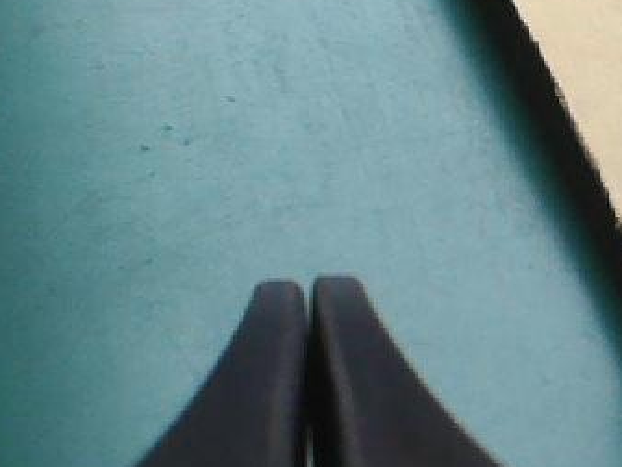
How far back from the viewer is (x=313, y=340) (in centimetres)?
10.2

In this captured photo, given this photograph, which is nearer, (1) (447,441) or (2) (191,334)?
(1) (447,441)

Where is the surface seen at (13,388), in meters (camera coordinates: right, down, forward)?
(-0.098, 0.050, 0.313)

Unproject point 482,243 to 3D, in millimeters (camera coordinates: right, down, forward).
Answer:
(66, 4, 359)

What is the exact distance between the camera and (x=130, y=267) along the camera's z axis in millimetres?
338

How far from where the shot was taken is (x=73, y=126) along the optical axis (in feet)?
1.206

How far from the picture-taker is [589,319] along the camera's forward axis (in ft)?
1.143

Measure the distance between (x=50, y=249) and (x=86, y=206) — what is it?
0.021 m

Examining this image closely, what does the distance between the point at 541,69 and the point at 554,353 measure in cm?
13.7

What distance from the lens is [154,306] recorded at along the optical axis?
0.332 metres

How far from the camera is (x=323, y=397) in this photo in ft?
0.325

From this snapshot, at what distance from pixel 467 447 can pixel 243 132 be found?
0.988 feet

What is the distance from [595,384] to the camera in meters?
0.336

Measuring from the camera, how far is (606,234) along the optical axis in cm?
36.8

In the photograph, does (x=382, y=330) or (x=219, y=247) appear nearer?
(x=382, y=330)

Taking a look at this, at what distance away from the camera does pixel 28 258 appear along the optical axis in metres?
0.336

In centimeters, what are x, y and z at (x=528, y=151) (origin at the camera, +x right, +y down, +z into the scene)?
(9.1, -3.5, 38.5)

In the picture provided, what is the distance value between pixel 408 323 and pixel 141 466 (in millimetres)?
265

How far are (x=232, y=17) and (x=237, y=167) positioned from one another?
8.3 centimetres

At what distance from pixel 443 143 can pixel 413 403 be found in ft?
0.991

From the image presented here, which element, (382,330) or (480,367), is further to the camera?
(480,367)
